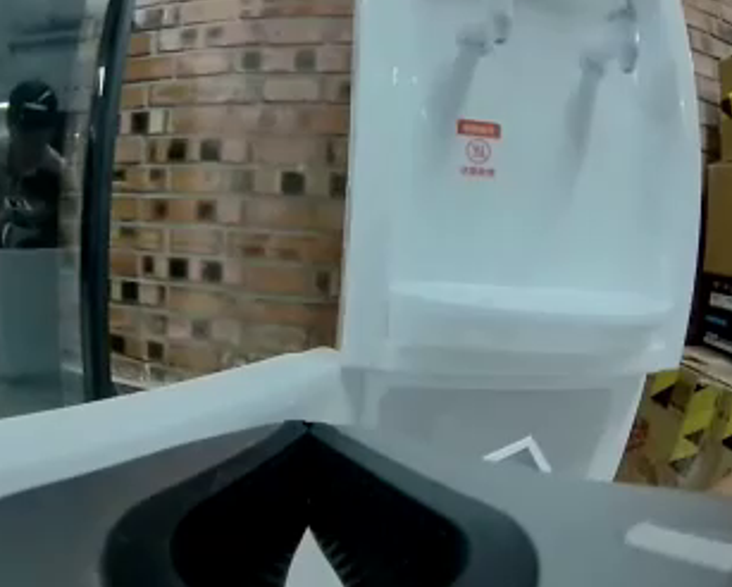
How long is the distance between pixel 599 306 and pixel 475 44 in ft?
0.710

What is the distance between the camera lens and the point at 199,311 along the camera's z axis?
2.191 ft

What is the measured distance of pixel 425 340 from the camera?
0.245 m

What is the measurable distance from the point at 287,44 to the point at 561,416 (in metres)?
0.703

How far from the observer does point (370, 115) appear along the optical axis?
22.1cm

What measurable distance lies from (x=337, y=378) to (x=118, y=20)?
25.66 inches

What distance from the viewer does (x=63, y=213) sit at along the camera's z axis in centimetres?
44.0

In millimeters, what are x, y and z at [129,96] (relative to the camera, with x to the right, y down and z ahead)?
(-481, -406, 571)

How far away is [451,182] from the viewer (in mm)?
260

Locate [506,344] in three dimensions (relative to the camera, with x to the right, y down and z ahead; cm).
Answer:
(9.2, 3.4, 23.5)

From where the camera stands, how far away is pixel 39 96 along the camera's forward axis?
359 mm

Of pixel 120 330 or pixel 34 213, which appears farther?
pixel 120 330

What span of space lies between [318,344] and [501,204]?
0.491m

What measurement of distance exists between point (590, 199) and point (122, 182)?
77.6 centimetres

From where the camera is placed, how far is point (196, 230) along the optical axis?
2.086 ft

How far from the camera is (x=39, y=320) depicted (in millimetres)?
444

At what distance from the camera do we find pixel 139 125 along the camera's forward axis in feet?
1.921

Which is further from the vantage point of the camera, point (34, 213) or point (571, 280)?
point (34, 213)

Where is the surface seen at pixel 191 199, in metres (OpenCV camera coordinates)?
(-0.335, -0.180, 0.623)

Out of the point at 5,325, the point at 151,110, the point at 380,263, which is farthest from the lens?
the point at 151,110

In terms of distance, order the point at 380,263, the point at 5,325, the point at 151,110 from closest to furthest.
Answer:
the point at 380,263 → the point at 5,325 → the point at 151,110

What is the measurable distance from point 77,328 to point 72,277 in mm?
87
